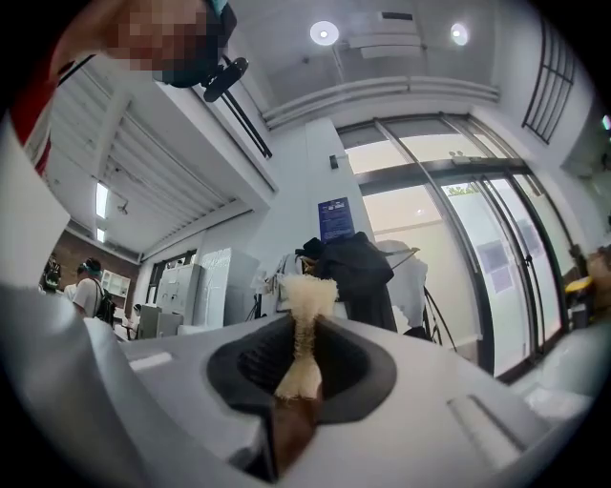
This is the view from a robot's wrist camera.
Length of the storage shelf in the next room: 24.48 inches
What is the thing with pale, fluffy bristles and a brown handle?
A brush
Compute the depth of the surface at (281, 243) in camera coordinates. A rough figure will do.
142 centimetres
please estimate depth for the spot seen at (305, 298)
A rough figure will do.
10 centimetres
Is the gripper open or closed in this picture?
It looks closed, holding something
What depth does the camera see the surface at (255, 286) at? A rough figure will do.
98 centimetres
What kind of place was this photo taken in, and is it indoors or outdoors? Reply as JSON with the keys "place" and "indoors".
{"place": "office or workshop-like room", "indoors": true}
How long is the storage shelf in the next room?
The storage shelf in the next room is 24.48 inches long.
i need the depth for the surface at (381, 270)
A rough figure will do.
59 centimetres
